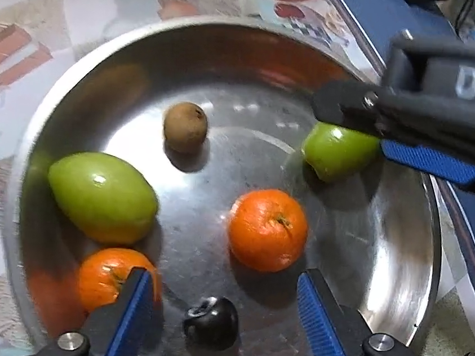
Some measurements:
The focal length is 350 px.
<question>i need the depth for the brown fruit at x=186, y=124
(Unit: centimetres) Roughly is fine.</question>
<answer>17 centimetres</answer>
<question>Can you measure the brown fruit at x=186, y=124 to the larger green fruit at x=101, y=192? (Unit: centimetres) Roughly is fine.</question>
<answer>6 centimetres</answer>
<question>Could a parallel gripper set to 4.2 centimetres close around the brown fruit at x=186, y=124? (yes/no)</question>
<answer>Yes</answer>
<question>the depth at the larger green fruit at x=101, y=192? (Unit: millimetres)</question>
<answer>142 millimetres</answer>
